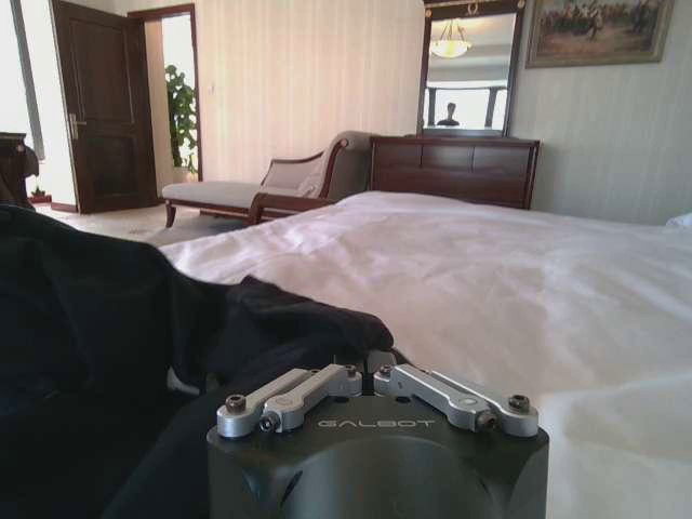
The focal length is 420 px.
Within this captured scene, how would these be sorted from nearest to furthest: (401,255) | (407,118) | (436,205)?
(401,255), (436,205), (407,118)

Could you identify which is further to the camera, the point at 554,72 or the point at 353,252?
the point at 554,72

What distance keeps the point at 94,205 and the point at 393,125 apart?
10.345 feet

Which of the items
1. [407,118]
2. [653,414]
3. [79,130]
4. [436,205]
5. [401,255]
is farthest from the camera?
[79,130]

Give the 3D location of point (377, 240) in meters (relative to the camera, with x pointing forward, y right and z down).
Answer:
(0.862, 0.075, -0.043)

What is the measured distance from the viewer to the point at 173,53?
4438 millimetres

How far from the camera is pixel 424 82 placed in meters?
3.311

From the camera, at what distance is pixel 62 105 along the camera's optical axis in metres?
3.968

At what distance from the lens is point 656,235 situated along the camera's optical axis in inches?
42.94

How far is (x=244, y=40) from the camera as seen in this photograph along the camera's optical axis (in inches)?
156.08

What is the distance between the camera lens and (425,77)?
3295 mm

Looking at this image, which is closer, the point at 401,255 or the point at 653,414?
the point at 653,414

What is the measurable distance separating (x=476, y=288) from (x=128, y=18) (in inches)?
201.79

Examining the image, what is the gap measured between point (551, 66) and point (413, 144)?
1.109 metres

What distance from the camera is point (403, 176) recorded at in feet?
10.194

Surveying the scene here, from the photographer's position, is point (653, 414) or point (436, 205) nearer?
point (653, 414)

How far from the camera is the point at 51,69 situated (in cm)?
391.7

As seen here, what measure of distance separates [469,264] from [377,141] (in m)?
2.582

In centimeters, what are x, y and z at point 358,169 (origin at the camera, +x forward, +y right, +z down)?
(334.3, 13.9, -72.9)

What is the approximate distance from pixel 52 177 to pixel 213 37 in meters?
2.164

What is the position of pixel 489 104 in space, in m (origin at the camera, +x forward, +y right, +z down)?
(3.167, 1.115, -1.182)

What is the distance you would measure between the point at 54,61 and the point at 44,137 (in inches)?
29.62

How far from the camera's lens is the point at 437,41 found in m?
3.201
